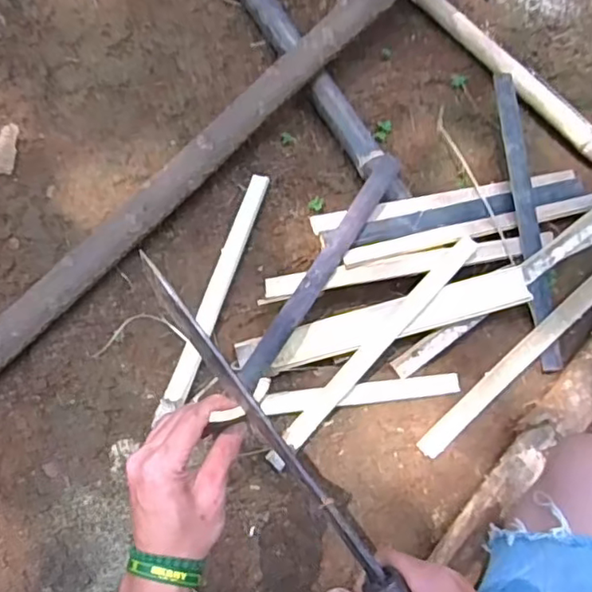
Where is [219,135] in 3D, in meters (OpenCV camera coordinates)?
(-0.115, -0.236, 0.915)

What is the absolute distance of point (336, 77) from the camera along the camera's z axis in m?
1.041

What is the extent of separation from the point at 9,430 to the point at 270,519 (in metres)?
0.389

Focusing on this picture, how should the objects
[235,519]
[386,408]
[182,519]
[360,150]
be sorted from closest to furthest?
[182,519], [235,519], [386,408], [360,150]

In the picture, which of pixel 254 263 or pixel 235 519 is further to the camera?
pixel 254 263

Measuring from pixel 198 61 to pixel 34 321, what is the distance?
51.5 centimetres

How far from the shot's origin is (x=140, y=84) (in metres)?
1.012

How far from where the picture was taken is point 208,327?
86.0cm

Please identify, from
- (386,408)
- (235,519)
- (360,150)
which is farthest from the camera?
(360,150)

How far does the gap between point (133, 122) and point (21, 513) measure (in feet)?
2.048

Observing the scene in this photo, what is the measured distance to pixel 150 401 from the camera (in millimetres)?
833

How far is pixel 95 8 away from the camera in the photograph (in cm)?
105.1

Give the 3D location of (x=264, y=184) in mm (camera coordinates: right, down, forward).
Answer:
(-52, -171, 963)

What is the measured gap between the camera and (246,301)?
91.2 cm

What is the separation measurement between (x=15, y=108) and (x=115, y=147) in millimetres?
179

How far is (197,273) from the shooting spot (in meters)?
0.921

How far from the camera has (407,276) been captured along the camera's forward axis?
35.48 inches

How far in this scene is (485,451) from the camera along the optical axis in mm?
857

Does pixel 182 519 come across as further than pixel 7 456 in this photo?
No

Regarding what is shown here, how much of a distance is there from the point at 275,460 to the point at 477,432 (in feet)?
0.959

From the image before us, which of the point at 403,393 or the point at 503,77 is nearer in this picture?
the point at 403,393

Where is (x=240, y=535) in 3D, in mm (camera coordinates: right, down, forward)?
(-74, 318, 775)

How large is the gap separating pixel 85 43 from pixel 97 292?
1.432 ft
